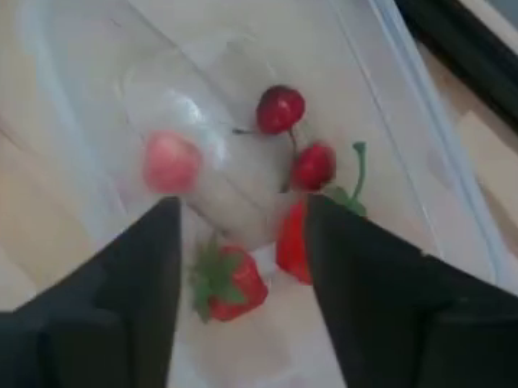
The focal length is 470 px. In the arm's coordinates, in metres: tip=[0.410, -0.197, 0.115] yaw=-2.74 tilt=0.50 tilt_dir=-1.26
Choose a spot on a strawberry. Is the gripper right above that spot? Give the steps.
Strawberry: at (231, 281)
Where the gripper would land: (207, 203)
Gap right in the picture ≈ 0.009 m
Gap up in the picture ≈ -0.034 m
Picture right, in the arm's axes = (cos(yaw), sin(yaw)) = (cos(-2.74), sin(-2.74)) = (-0.920, -0.391)
Picture up, in the arm's axes = (-sin(yaw), cos(yaw)) = (0.391, -0.920)
Move = gap right * picture right + gap up * picture up = 0.009 * (-0.920, -0.391) + (-0.034) * (0.391, -0.920) = (-0.022, 0.028) m
New position = tip + move = (0.410, -0.197) + (-0.022, 0.028) = (0.388, -0.169) m
Distance to move = sqrt((-0.022)^2 + 0.028^2) = 0.036 m
Lined up (within 0.02 m)? 0.036 >= 0.02, so no
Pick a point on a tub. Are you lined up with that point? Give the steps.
Tub: at (227, 87)
Where the gripper would land: (207, 203)
Gap right in the picture ≈ 0.011 m
Gap up in the picture ≈ 0.058 m
Picture right, in the arm's axes = (cos(yaw), sin(yaw)) = (cos(-2.74), sin(-2.74)) = (-0.920, -0.391)
Picture up, in the arm's axes = (-sin(yaw), cos(yaw)) = (0.391, -0.920)
Move = gap right * picture right + gap up * picture up = 0.011 * (-0.920, -0.391) + 0.058 * (0.391, -0.920) = (0.013, -0.058) m
New position = tip + move = (0.410, -0.197) + (0.013, -0.058) = (0.423, -0.255) m
Distance to move = sqrt(0.013^2 + (-0.058)^2) = 0.059 m
Lined up (within 0.02 m)? 0.059 >= 0.02, so no
